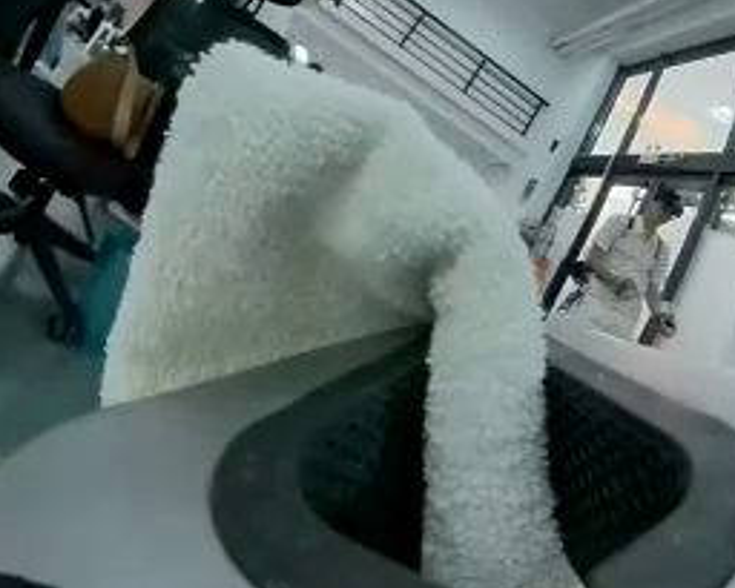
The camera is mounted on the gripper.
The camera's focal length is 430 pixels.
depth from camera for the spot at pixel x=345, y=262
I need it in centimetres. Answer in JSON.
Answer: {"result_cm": 10.8}
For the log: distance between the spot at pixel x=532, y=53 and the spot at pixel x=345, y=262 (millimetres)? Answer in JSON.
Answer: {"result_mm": 7315}
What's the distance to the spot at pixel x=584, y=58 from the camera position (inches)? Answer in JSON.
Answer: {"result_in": 221.6}
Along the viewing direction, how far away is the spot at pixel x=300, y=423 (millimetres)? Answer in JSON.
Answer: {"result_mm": 83}
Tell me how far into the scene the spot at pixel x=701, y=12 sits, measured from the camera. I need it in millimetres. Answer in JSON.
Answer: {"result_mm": 3477}
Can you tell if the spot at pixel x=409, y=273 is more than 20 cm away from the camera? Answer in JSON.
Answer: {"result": false}
